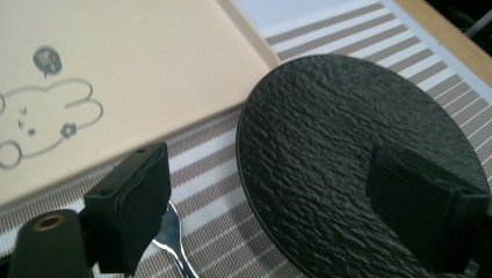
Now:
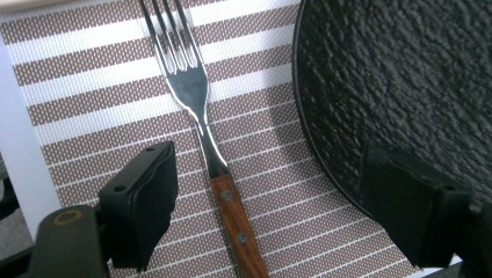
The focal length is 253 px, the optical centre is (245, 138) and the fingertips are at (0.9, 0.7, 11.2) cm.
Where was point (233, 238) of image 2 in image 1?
out of view
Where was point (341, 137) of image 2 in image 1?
[302, 232]
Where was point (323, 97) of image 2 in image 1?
[275, 204]
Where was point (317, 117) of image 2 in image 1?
[276, 221]
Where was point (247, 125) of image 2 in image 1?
[221, 247]
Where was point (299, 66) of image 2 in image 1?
[248, 185]
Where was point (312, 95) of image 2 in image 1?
[266, 205]
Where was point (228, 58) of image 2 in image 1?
[192, 195]
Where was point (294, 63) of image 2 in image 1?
[243, 184]
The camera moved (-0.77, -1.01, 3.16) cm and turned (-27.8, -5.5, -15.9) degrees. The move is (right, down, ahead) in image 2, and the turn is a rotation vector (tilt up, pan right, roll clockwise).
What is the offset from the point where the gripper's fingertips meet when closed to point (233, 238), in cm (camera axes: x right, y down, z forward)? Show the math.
In image 1: out of view, so can't triangulate
Estimated depth ≈ 15.2 cm
Right of the camera = (x - centre x) * depth / focal length = (233 - 245) * 15.2 / 253 = -0.7 cm
Down from the camera = (y - centre y) * depth / focal length = (238 - 138) * 15.2 / 253 = 6.0 cm
Offset = (right, down, depth) - fingertips = (-0.7, 6.0, 15.2) - (0.9, 0.7, 11.2) = (-1.6, 5.3, 4.0) cm
If I closed now, would that point be between the fingertips? no
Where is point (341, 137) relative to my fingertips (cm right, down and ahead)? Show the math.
In image 1: (302, 232)
Lens distortion: small
With the camera's turn undone = (302, 232) rotated by (27.8, 5.5, 15.9) degrees = (313, 122)
Parallax in x = 313 - 341 = -28 px
Pixels from centre = 313 - 245 = 68 px
Depth = (focal length * move right - pixels from centre * move ahead) / parallax = (253 * (-0.77) - 68 * 3.16) / (-28) = (-194.81 - 214.88) / (-28) = -409.69 / (-28) = 14.6 cm
Right of the camera = (x - centre x) * depth / focal length = (341 - 245) * 14.6 / 253 = 5.5 cm
Down from the camera = (y - centre y) * depth / focal length = (137 - 138) * 14.6 / 253 = -0.1 cm
Offset = (right, down, depth) - fingertips = (5.5, -0.1, 14.6) - (0.9, 0.7, 11.2) = (4.6, -0.8, 3.4) cm
If I closed now, would that point be between the fingertips? no
